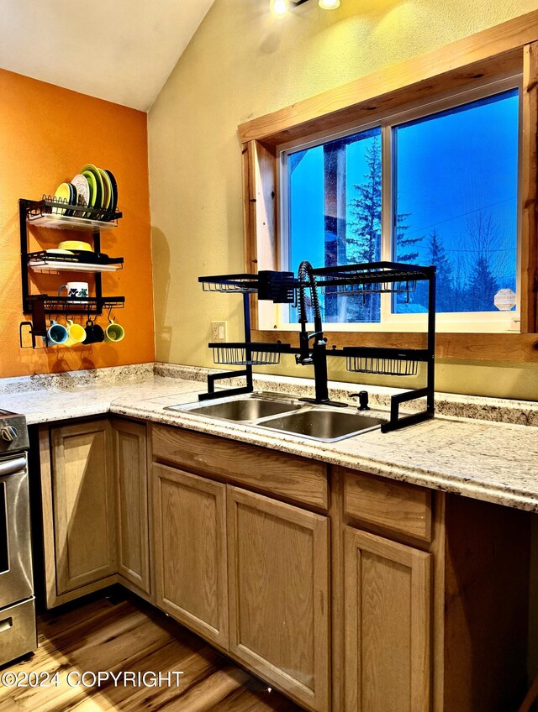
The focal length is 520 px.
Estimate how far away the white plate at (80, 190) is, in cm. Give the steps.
Edge pixels: (77, 174), (87, 206)
Real size ≈ 15.7 cm
Apparent size = √((87 − 77)² + (206 − 174)²) = 34 px
Distance = focal length × real size ÷ apparent size = 520 × 15.7 ÷ 34 = 240.1 cm
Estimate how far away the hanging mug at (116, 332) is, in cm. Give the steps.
Edge pixels: (110, 317), (110, 343)
Real size ≈ 12.9 cm
Apparent size = 343 − 317 = 26 px
Distance = focal length × real size ÷ apparent size = 520 × 12.9 ÷ 26 = 258.0 cm
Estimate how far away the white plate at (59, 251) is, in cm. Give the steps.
Edge pixels: (45, 250), (73, 252)
Real size ≈ 12.3 cm
Apparent size = √((73 − 45)² + (252 − 250)²) = 28 px
Distance = focal length × real size ÷ apparent size = 520 × 12.3 ÷ 28 = 228.4 cm
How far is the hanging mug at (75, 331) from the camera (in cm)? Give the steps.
Edge pixels: (70, 319), (70, 346)
Real size ≈ 12.5 cm
Apparent size = 346 − 319 = 27 px
Distance = focal length × real size ÷ apparent size = 520 × 12.5 ÷ 27 = 240.7 cm
